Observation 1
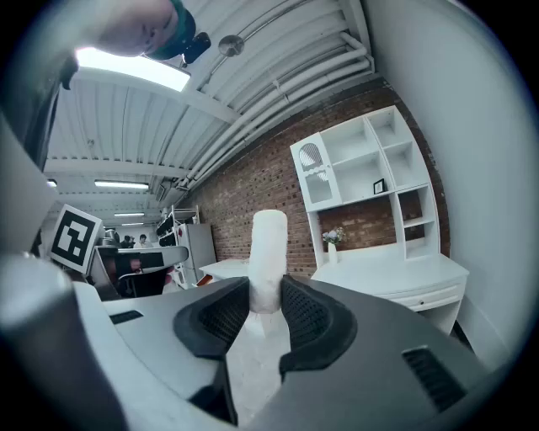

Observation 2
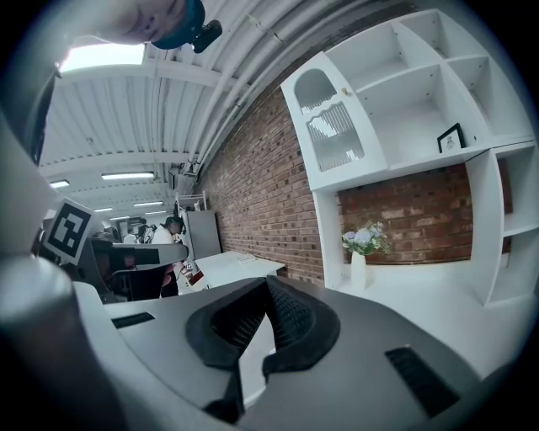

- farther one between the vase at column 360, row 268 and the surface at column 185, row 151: The surface at column 185, row 151.
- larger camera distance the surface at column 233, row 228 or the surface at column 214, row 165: The surface at column 214, row 165.
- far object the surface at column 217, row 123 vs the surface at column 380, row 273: The surface at column 217, row 123.
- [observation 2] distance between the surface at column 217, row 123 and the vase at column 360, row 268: 1.97 m.
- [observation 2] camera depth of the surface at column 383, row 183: 0.51 m.
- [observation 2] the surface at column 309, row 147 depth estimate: 0.49 m.
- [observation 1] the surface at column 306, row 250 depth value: 1.36 m.
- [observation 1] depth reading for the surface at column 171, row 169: 2.33 m.
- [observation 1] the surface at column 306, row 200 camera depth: 1.03 m.
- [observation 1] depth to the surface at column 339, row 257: 1.07 m.
